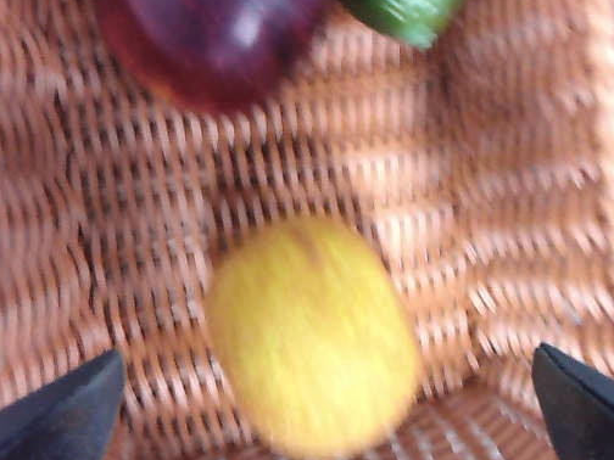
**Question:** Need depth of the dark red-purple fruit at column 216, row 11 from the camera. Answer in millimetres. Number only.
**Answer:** 131

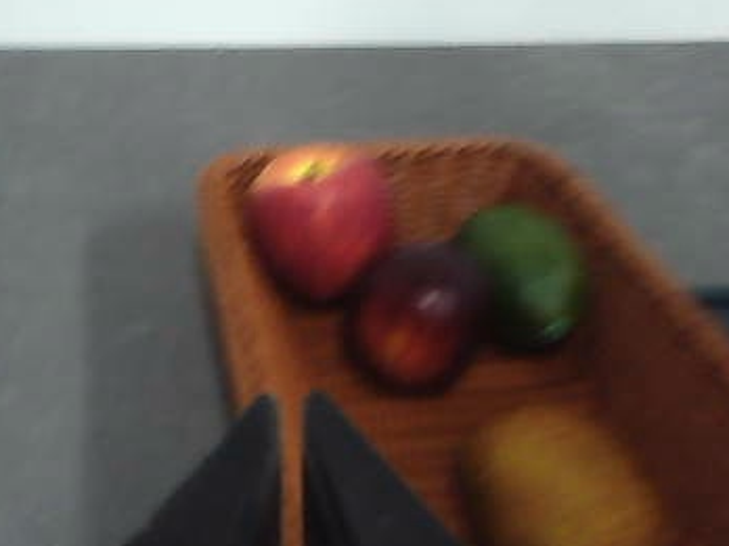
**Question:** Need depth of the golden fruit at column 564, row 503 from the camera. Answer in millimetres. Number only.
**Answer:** 323

